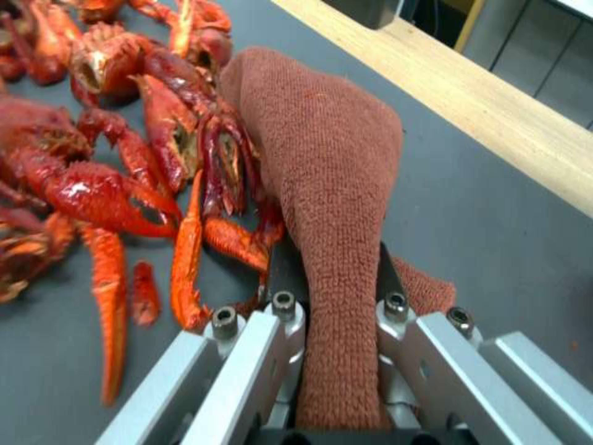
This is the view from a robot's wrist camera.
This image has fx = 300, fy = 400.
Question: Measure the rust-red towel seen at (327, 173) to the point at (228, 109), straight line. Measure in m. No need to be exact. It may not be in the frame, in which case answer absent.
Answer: 0.09

